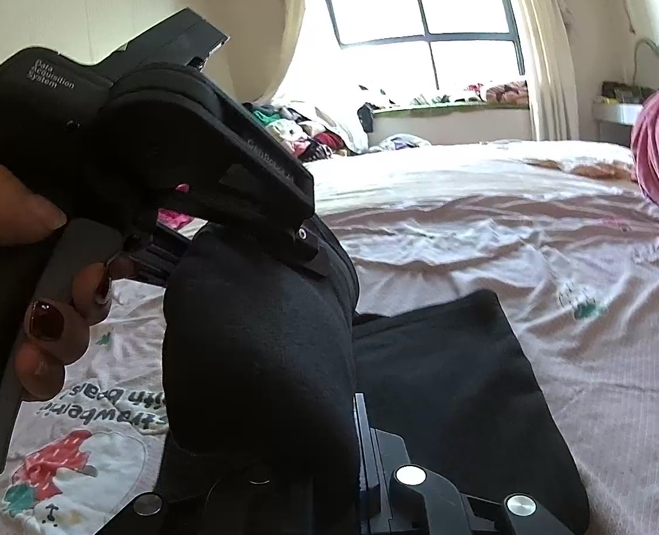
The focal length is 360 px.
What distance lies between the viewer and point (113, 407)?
280 mm

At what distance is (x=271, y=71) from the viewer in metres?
2.589

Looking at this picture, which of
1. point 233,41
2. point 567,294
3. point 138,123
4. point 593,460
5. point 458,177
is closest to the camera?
point 138,123

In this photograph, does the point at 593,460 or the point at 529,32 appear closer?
the point at 593,460

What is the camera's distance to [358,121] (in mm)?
2556

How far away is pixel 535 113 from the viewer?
7.370 feet

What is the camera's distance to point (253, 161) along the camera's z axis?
0.108m

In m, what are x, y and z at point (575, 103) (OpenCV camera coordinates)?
(1.872, -1.352, 2.108)

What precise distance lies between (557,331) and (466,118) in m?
2.735

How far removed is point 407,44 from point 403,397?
352.0 centimetres

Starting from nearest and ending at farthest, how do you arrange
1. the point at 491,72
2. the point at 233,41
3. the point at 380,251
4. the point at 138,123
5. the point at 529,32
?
1. the point at 138,123
2. the point at 380,251
3. the point at 529,32
4. the point at 233,41
5. the point at 491,72

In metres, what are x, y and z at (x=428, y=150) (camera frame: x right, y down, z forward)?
(0.423, -0.519, 1.478)

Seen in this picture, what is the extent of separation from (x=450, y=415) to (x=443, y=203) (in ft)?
1.606

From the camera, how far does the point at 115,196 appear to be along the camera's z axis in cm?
9.5

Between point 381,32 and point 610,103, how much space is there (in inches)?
82.52

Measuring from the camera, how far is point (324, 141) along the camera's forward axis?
2.137m

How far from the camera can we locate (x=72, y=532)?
141 millimetres

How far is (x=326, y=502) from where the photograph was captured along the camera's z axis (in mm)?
80

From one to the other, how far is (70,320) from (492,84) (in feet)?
10.167

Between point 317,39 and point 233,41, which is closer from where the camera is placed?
point 317,39

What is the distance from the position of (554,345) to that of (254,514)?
258mm

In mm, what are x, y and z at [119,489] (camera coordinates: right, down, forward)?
(-149, 148, 183)

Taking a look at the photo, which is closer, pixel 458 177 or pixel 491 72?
pixel 458 177
